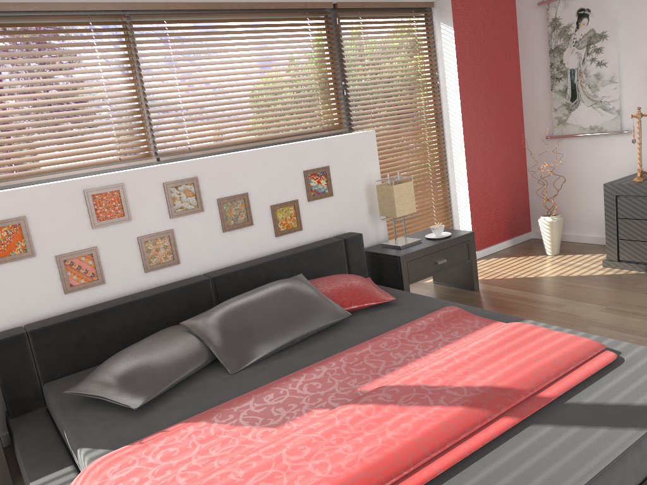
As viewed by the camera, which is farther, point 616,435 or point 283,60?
point 283,60

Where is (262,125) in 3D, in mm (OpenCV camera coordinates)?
(-401, -771, 3688)

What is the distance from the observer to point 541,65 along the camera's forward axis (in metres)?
4.69

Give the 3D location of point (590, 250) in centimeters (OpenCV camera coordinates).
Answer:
(215, 6, 451)

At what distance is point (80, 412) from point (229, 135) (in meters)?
1.93

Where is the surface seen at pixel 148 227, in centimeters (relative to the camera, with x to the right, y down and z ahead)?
(-95, -8, 302)

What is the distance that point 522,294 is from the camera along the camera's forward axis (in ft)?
12.3

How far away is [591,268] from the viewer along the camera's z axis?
4.06 metres

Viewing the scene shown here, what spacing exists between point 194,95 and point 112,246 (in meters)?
1.07

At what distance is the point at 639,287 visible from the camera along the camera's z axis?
11.7 ft

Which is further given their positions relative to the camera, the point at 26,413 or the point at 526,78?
the point at 526,78

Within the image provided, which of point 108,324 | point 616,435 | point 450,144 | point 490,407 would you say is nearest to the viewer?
point 616,435

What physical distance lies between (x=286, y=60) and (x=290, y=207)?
1056 mm

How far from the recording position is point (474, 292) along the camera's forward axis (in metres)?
3.92

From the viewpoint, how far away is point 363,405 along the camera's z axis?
73.9 inches

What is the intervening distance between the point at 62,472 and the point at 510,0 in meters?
4.66

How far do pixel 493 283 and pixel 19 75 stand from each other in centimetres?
323

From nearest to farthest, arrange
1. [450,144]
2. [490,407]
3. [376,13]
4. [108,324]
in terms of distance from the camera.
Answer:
[490,407] < [108,324] < [376,13] < [450,144]

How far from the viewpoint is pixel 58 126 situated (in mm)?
2992

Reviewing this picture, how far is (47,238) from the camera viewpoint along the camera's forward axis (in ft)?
9.01

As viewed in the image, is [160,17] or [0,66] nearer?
[0,66]

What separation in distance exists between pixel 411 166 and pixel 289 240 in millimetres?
1418

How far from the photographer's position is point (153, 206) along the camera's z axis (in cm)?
303
